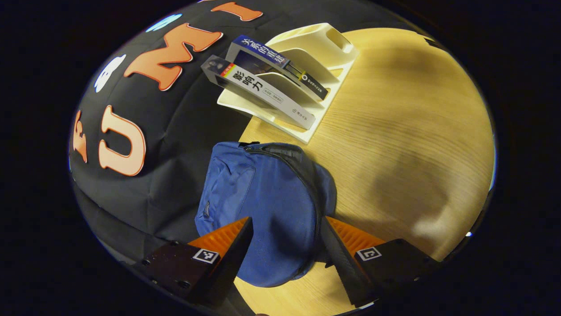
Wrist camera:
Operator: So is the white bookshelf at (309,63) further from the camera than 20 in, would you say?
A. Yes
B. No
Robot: B
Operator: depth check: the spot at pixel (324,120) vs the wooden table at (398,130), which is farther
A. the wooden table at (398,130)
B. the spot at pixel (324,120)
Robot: B
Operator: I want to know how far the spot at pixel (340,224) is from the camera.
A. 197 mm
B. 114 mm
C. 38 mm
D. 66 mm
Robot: B
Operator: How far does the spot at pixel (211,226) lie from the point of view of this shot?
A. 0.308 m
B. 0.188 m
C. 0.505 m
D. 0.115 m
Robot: A
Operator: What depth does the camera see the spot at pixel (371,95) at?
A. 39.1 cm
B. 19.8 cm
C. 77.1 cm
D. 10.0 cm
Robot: B
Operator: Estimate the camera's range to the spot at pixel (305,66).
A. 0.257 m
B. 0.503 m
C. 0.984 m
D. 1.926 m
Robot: A
